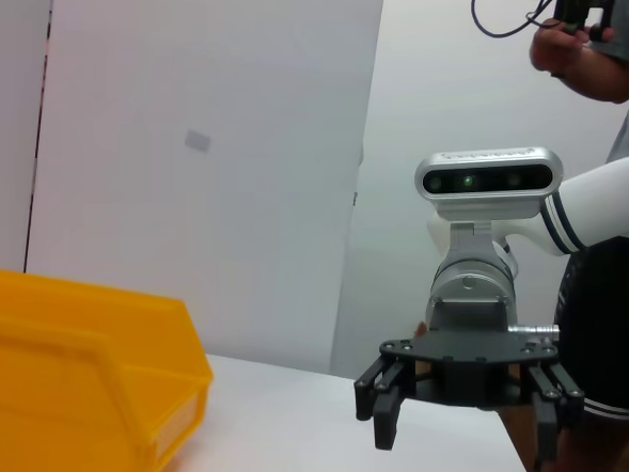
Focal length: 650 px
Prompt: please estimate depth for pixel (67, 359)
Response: 40.9 cm

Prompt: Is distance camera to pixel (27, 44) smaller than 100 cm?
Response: Yes

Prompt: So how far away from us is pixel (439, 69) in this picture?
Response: 257.1 cm

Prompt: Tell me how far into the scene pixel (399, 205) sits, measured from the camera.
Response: 270.6 cm

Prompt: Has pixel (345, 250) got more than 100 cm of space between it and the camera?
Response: No

